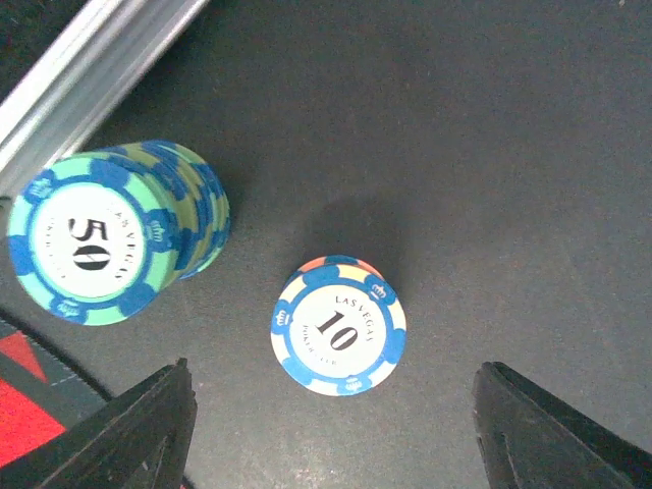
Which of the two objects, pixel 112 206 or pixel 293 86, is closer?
pixel 112 206

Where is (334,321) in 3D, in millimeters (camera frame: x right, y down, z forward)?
(4, 22, 117)

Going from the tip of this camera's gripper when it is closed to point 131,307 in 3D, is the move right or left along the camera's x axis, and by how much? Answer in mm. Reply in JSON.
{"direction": "left", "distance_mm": 47}

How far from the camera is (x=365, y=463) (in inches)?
5.57

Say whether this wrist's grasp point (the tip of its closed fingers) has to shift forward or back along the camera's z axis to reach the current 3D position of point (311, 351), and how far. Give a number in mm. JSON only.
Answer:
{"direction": "forward", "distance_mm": 22}

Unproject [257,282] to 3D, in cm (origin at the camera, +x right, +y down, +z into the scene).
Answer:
(-2.2, 1.3, 13.6)

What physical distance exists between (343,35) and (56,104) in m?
0.085

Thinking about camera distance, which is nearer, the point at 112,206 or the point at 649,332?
the point at 112,206

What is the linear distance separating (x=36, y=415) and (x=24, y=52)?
12.3 cm

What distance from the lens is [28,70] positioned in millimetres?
120

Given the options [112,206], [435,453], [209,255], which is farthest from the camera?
[435,453]

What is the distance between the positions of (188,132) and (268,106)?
0.028 meters

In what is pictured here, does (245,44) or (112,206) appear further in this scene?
(245,44)

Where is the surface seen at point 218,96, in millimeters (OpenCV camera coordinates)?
(-34, -49, 131)

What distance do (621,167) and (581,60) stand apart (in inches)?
1.44

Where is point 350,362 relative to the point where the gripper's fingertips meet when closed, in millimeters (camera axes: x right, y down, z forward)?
(6, 1, 22)

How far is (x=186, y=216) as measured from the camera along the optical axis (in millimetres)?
100

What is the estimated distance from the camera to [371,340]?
0.382ft

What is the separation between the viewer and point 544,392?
0.237 ft

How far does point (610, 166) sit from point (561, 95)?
0.092ft

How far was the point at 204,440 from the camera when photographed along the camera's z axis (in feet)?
0.470

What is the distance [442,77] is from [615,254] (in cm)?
8.1

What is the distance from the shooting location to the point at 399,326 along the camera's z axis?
4.55 inches

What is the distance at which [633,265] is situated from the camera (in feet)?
0.426

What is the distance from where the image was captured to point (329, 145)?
131 millimetres

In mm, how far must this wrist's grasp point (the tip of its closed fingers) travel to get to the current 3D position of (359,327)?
24

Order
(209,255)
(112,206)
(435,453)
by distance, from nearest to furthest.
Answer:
(112,206), (209,255), (435,453)
